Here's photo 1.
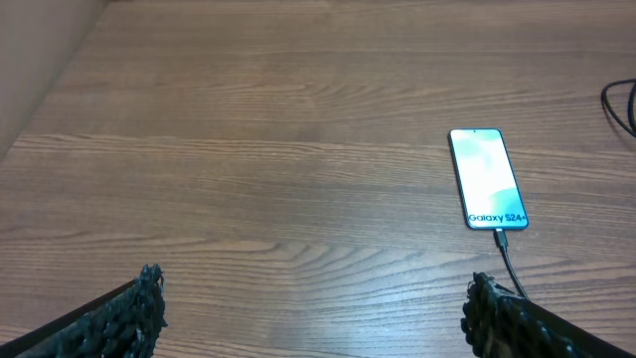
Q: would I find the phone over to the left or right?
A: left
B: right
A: B: right
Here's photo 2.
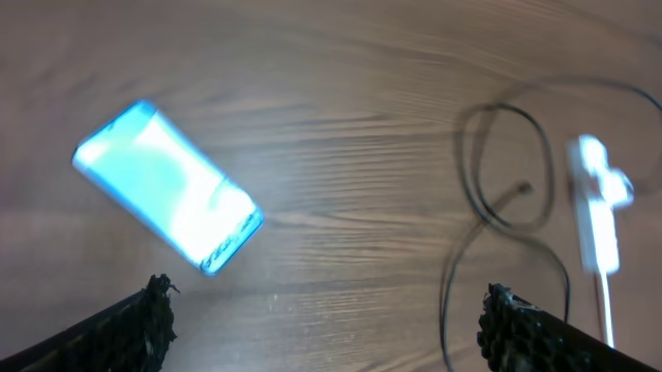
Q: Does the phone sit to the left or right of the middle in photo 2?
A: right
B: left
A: B: left
